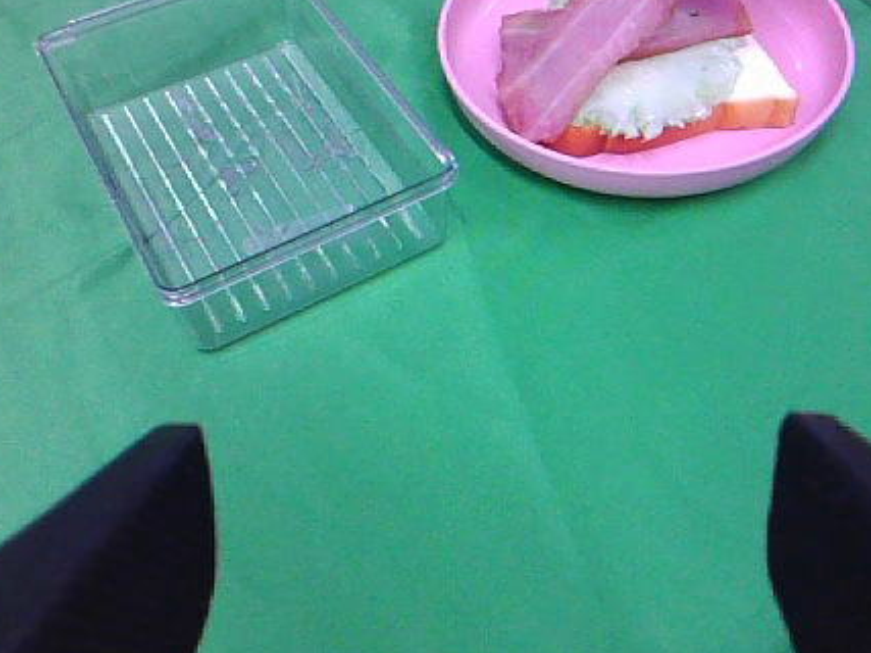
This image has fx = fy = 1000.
Question: gripper pushed 90 centimetres where it points... still short of the container at (272, 172)?
Answer: nope

Question: how far sideways is the pinkish-red bacon strip at (625, 3) from the tool tip
Give it in cm. Round it. Don't use digits.
Answer: right by seven centimetres

Question: Please report the left/right offset of the container at (272, 172) from the gripper. Give it in cm. Round it. Don't use digits.
Answer: left by ten centimetres

Question: fingertips to the pinkish-red bacon strip at (625, 3), forward component along the tool axis only (cm)? Round it. Don't use digits.
Answer: thirty-eight centimetres

